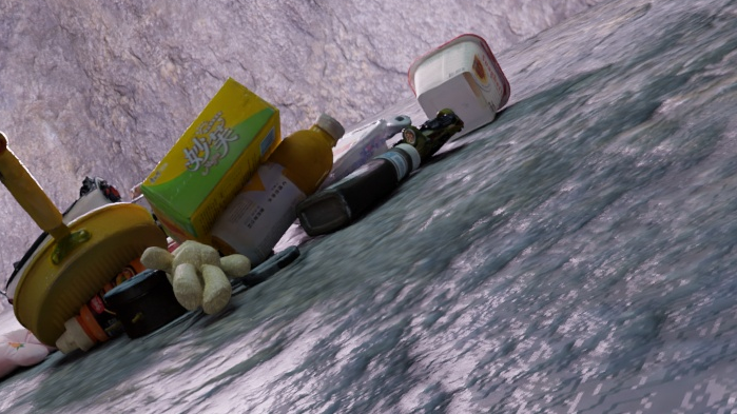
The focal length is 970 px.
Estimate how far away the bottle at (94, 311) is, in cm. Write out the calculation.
Endpoints: (57, 350), (145, 268)
Real size ≈ 13.5 cm
Apparent size = √((145 - 57)² + (350 - 268)²) = 120 px
Distance from the camera = focal length × real size / apparent size = 970 × 13.5 / 120 = 109.1 cm
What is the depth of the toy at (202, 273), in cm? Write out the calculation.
Endpoints: (140, 260), (231, 287)
Real size ≈ 8.9 cm
Apparent size = √((231 - 140)² + (287 - 260)²) = 95 px
Distance from the camera = focal length × real size / apparent size = 970 × 8.9 / 95 = 90.9 cm
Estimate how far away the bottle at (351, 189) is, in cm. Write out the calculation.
Endpoints: (302, 227), (420, 155)
Real size ≈ 15.2 cm
Apparent size = √((420 - 302)² + (227 - 155)²) = 138 px
Distance from the camera = focal length × real size / apparent size = 970 × 15.2 / 138 = 106.8 cm
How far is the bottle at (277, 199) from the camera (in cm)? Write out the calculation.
Endpoints: (334, 118), (225, 253)
Real size ≈ 19.1 cm
Apparent size = √((334 - 225)² + (253 - 118)²) = 174 px
Distance from the camera = focal length × real size / apparent size = 970 × 19.1 / 174 = 106.5 cm
